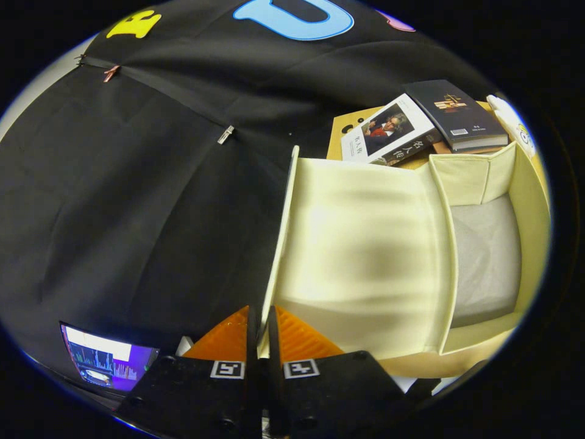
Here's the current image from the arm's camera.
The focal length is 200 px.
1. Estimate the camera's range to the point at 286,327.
around 0.11 metres
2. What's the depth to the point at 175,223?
around 0.60 metres
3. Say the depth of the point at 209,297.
around 0.66 metres
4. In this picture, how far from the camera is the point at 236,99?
around 0.62 metres
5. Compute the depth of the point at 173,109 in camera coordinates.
around 0.57 metres
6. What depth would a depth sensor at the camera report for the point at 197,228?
around 0.65 metres
